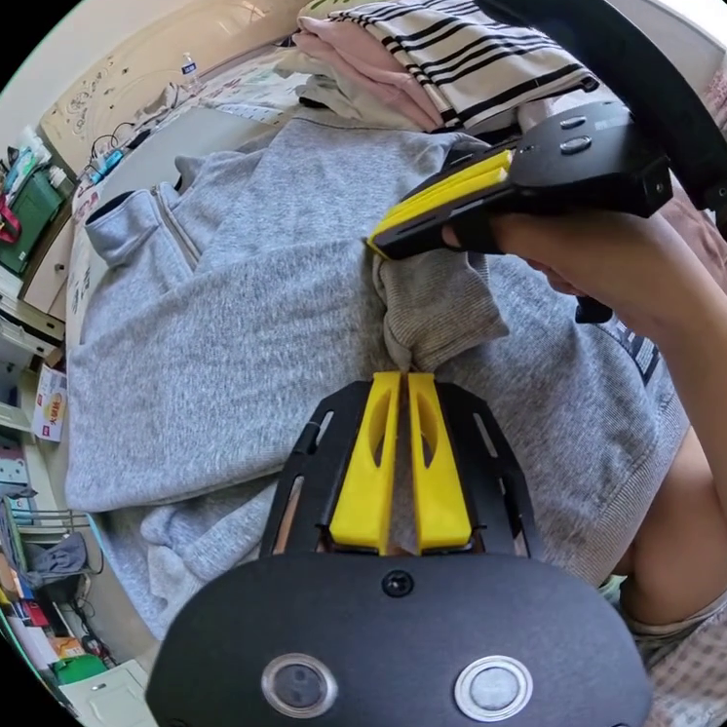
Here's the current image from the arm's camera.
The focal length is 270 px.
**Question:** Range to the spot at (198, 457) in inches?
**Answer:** 7.6

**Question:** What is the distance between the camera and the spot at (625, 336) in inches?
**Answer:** 5.9

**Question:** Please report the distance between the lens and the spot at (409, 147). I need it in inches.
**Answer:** 9.8

